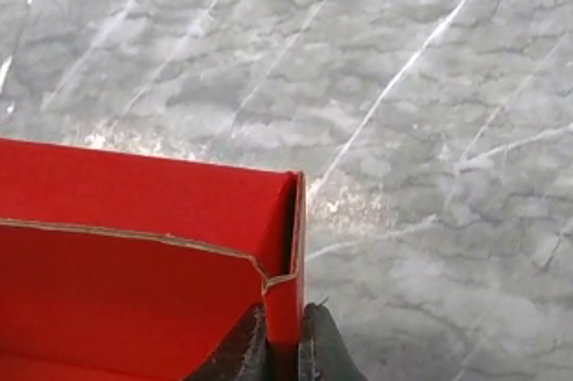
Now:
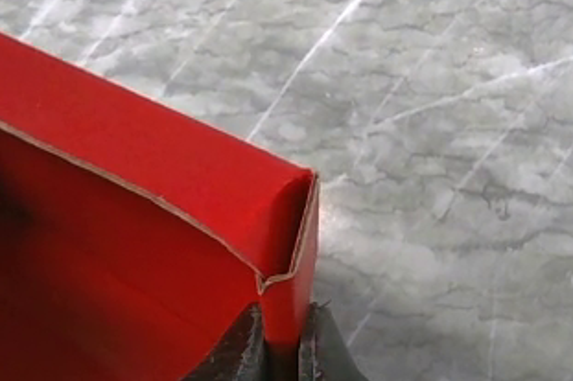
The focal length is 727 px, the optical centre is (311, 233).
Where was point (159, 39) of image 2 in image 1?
[228, 63]
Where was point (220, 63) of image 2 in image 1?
[295, 89]
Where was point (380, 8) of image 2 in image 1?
[473, 29]
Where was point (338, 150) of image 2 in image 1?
[426, 187]
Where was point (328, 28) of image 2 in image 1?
[415, 51]
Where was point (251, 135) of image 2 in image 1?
[328, 170]
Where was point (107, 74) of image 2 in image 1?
[169, 102]
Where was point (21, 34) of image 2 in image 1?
[76, 59]
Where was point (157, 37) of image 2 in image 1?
[226, 61]
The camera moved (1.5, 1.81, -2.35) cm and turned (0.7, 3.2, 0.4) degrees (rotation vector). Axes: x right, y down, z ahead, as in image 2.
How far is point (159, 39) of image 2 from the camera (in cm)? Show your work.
Match in image 1: (228, 63)
Lens distortion: small
With the camera's turn undone = (228, 63) rotated by (-0.7, -3.2, -0.4) degrees = (186, 72)
Parallax in y = 72 - 39 = 33 px
Pixels from centre = 72 - 233 = -161 px
Depth = (focal length * move down - pixels from centre * move ahead) / parallax = (727 * 1.81 - (-161) * (-2.35)) / 33 = (1315.87 - 378.35) / 33 = 937.52 / 33 = 28.4 cm
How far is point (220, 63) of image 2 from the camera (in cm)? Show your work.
Match in image 1: (295, 89)
Lens distortion: small
With the camera's turn undone = (295, 89) rotated by (-0.7, -3.2, -0.4) degrees = (253, 98)
Parallax in y = 98 - 63 = 35 px
Pixels from centre = 98 - 233 = -135 px
Depth = (focal length * move down - pixels from centre * move ahead) / parallax = (727 * 1.81 - (-135) * (-2.35)) / 35 = (1315.87 - 317.25) / 35 = 998.62 / 35 = 28.5 cm
